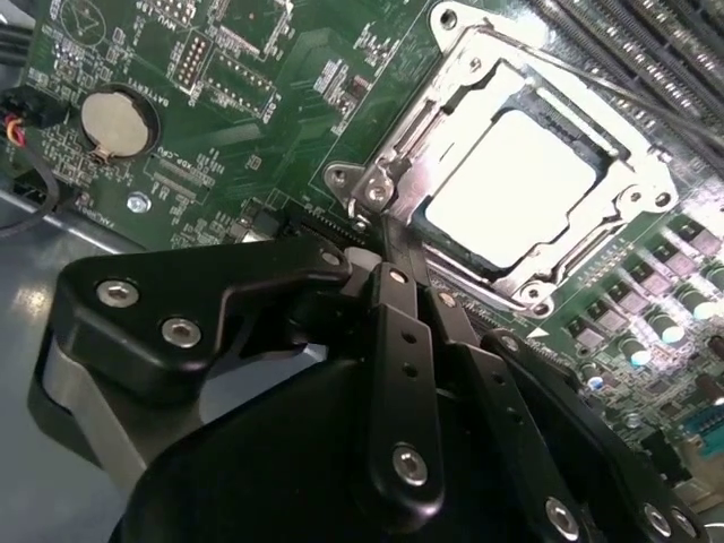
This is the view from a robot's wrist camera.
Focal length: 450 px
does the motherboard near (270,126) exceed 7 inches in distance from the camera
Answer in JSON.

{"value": false}

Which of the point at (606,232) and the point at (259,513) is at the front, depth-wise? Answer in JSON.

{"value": "point at (259,513)"}

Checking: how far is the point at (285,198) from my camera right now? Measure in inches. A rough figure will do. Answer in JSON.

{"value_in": 6}

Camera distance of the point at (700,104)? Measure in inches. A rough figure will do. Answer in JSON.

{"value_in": 5}

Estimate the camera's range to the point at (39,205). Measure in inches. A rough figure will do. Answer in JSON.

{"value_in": 6}

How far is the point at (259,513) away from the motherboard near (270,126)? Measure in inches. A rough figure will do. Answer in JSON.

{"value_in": 5}

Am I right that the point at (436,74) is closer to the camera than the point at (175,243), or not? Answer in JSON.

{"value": true}

